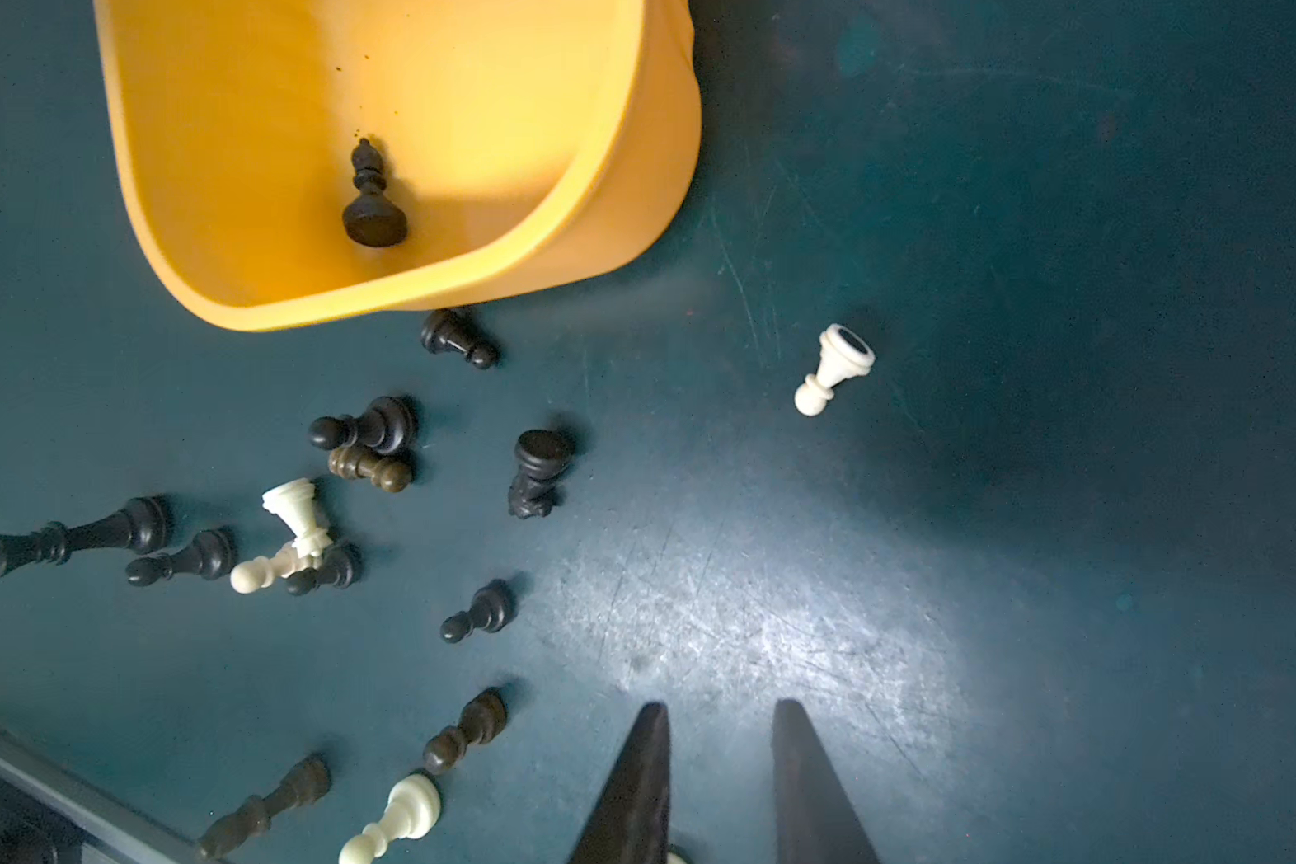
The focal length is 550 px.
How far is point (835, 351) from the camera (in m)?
0.152
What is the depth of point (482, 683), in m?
0.214
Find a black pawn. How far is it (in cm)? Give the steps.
Pixel: (372, 218)
Edge pixels: (351, 159), (384, 246)
Size in pixels = sqrt((384 - 351)**2 + (246 - 159)**2) = 93 px
Real size ~ 3.3 cm
Distance from the camera = focal length * real size / size in pixels = 550 * 3.3 / 93 = 19.5 cm
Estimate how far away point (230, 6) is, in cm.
17.8
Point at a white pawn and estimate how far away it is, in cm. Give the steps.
Pixel: (844, 352)
Edge pixels: (795, 396), (861, 339)
Size in pixels = sqrt((861 - 795)**2 + (396 - 339)**2) = 87 px
Real size ~ 2.4 cm
Distance from the camera = focal length * real size / size in pixels = 550 * 2.4 / 87 = 15.2 cm
